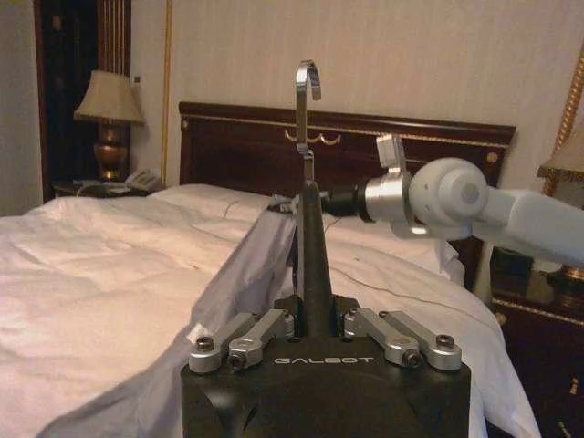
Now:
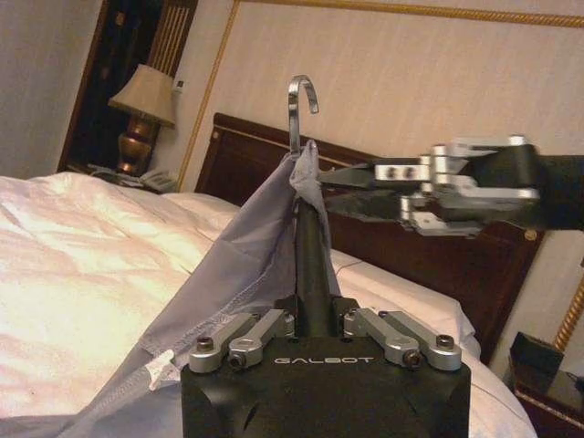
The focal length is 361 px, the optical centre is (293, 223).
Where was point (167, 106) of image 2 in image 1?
[132, 106]
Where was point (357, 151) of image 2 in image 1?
[321, 111]
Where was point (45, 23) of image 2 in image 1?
out of view
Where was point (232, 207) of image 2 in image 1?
[219, 190]
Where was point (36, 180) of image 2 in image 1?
[33, 212]
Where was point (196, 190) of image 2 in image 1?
[181, 182]
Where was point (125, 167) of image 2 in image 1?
[108, 174]
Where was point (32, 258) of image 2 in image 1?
[62, 290]
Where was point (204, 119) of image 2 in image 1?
[170, 110]
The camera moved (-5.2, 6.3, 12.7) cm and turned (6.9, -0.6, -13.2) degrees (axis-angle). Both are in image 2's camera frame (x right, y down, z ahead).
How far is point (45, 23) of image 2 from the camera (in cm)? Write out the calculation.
Same point in image 1: out of view, so can't triangulate
Depth by eye ≈ 291.7 cm
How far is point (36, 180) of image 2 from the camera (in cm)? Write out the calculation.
Same point in image 1: (33, 212)
Lens distortion: small
Corrected for the turn = (33, 212) rotated by (-6.9, 0.6, 13.2) degrees = (45, 197)
Shift in y = 197 - 180 = 17 px
Pixels from centre = 197 - 223 = -26 px
Depth = (focal length × move down - pixels from centre × move ahead) / shift = (361 × 6.3 - (-26) × 12.7) / 17 = (2274.3 - (-330.2)) / 17 = 2604.5 / 17 = 153.2 cm
